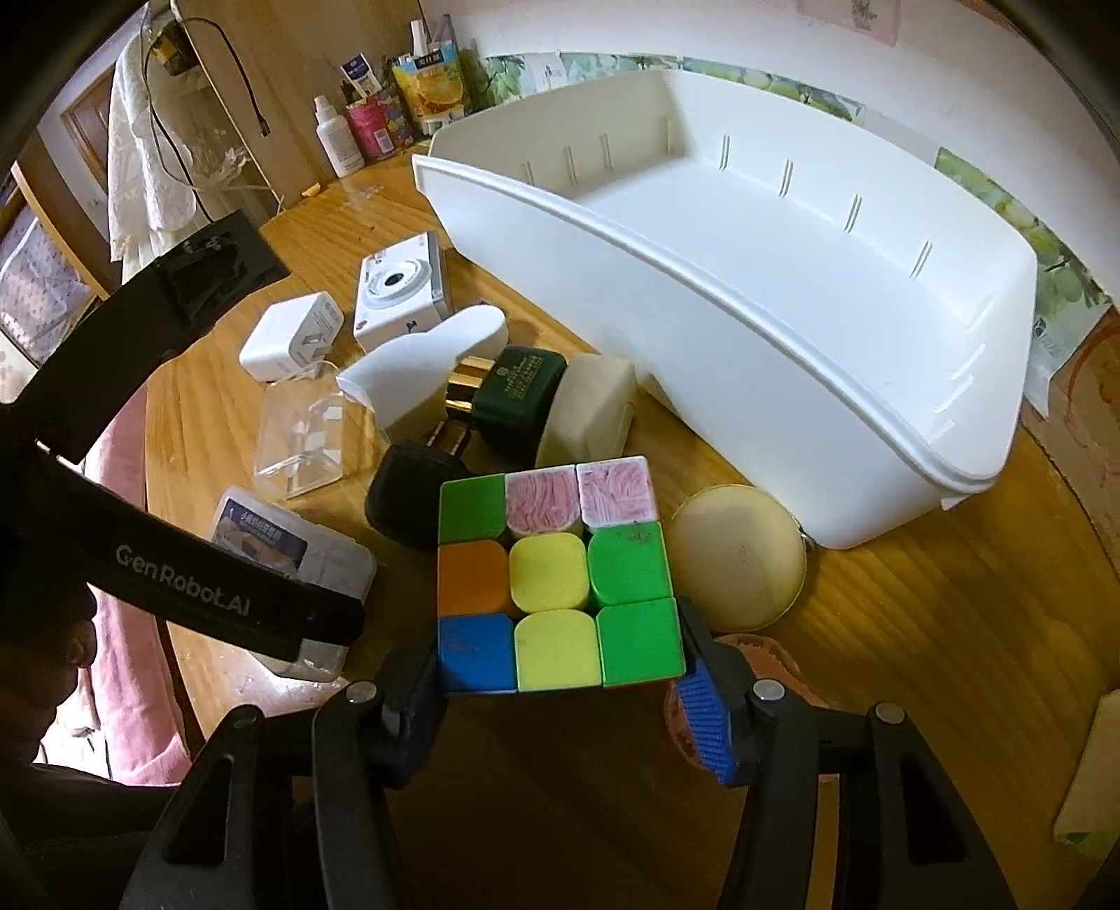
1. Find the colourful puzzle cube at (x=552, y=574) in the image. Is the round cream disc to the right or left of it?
right
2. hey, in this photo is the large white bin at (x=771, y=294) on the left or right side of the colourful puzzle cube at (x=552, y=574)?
right
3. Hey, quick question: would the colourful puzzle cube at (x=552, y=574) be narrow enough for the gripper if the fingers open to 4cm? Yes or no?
Yes.
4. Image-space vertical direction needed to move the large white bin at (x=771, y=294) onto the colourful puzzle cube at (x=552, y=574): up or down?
down
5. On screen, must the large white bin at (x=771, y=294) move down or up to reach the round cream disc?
down
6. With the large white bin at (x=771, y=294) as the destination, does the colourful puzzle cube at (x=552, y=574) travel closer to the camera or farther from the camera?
farther
